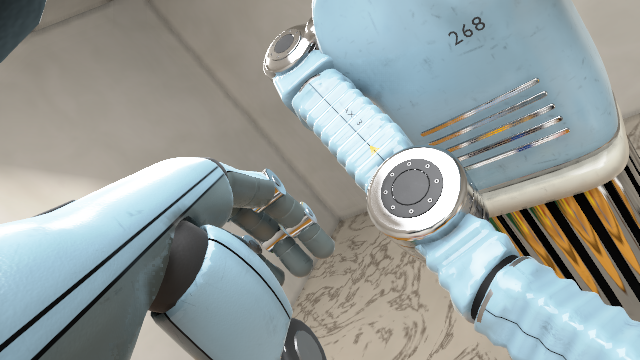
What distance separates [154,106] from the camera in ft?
8.761

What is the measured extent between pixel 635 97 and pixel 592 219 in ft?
6.560

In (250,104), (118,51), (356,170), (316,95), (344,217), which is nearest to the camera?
(356,170)

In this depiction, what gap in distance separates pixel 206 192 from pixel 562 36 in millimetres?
428

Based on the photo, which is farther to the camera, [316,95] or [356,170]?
[316,95]

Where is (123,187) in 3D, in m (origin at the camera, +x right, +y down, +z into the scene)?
(-0.050, 0.002, 0.102)

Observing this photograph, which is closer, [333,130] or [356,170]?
[356,170]

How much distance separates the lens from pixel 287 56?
54.3cm

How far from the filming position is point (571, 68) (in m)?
0.420

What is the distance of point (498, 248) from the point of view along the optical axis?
0.300 meters

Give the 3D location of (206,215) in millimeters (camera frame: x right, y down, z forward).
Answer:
(-34, 11, 121)

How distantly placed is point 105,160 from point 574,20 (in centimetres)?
244.5

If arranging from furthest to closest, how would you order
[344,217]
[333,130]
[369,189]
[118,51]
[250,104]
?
[344,217] > [250,104] > [118,51] > [333,130] > [369,189]

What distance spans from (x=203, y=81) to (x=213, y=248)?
312.4 cm

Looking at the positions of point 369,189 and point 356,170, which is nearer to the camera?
point 369,189

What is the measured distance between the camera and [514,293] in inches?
10.89

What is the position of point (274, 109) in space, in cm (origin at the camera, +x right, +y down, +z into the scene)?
(-34.5, -53.5, 304.5)

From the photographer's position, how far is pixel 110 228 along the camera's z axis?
0.268ft

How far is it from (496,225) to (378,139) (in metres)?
0.264

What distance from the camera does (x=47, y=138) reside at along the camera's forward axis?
2.173m

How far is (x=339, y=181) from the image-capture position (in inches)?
127.21

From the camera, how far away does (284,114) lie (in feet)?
9.956

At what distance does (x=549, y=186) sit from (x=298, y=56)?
35.4 centimetres
